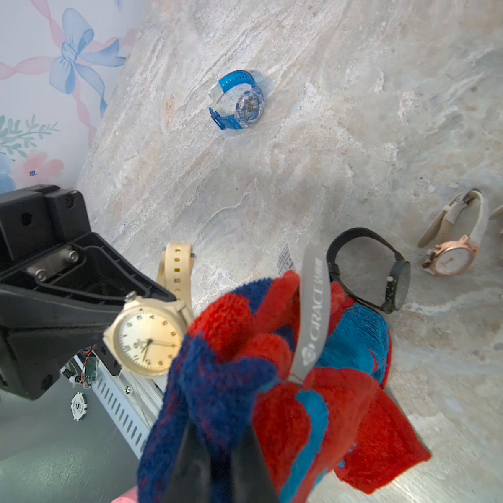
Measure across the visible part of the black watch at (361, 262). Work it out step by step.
Actual size ≈ 8.0 cm
Opposite edges: (333, 241), (405, 297)
Size in the image = √((405 - 333)² + (297 - 241)²) = 91 px
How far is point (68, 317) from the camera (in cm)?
13.1
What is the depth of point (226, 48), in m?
0.429
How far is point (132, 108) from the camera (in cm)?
53.7
